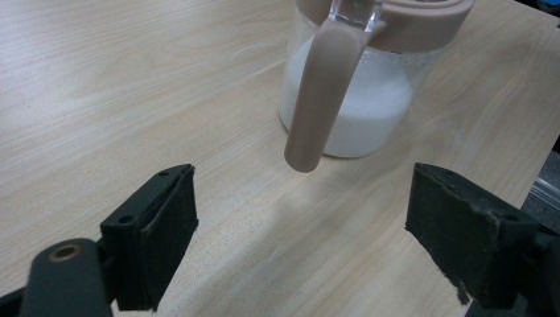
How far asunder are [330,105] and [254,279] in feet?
0.28

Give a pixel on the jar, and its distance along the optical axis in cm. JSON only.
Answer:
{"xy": [359, 112], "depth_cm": 15.1}

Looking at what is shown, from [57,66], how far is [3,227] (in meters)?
0.12

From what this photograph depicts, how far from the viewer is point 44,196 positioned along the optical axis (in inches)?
5.62

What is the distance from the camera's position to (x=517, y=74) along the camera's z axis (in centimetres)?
27.2

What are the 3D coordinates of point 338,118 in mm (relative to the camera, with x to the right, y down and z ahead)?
(32, -22, 155)

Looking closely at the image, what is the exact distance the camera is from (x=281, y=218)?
5.94 inches

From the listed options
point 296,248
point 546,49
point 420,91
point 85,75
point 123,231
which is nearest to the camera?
point 123,231

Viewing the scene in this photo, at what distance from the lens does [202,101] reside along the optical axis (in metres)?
0.20

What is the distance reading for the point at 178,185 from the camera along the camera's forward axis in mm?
84

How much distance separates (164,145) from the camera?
0.561ft

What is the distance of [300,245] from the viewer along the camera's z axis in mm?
143

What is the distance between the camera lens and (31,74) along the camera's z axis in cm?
19.4

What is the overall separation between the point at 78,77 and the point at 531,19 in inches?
19.62

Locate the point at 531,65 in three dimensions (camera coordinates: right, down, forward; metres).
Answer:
(0.252, -0.094, 0.285)

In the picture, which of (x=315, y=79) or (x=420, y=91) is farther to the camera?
(x=420, y=91)

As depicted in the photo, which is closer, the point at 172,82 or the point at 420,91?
the point at 172,82

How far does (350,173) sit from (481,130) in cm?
12.0
